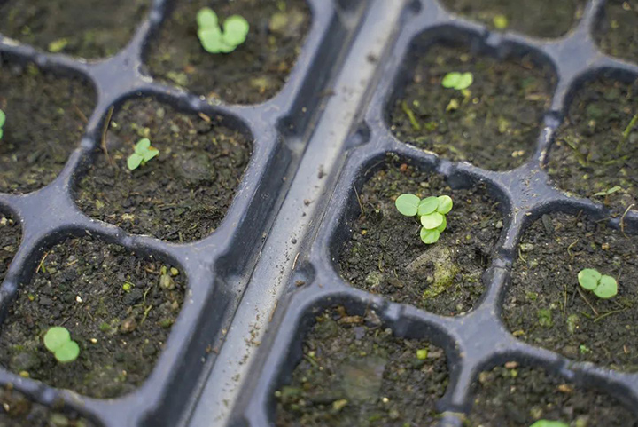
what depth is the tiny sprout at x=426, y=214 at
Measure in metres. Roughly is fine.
0.26 m.
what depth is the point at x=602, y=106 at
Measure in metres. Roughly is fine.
0.28 m.
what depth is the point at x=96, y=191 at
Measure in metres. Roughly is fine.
0.27 m.
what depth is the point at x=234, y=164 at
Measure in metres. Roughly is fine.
0.28 m.
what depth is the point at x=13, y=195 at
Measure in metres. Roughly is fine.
0.27 m.
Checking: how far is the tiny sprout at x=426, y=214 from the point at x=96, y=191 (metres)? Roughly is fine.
0.08 m.
